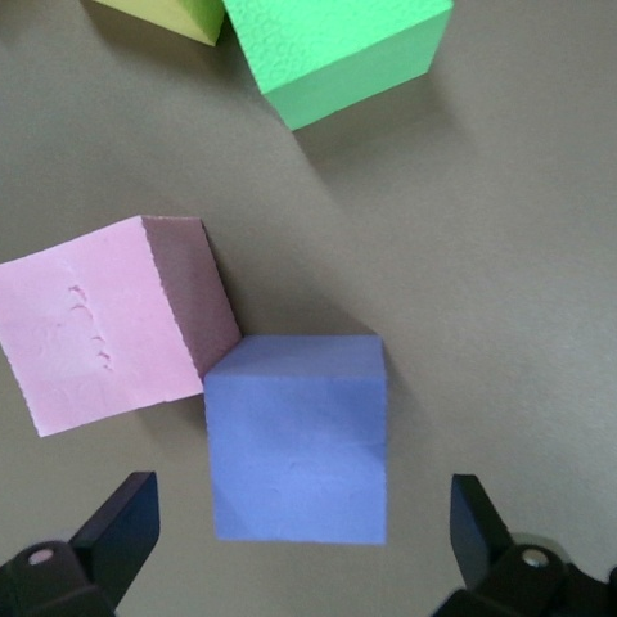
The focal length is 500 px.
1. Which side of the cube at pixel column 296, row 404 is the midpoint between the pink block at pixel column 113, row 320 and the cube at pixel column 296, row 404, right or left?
left
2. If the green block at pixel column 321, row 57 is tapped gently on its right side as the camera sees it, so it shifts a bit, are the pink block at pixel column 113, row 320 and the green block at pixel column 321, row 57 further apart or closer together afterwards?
closer together
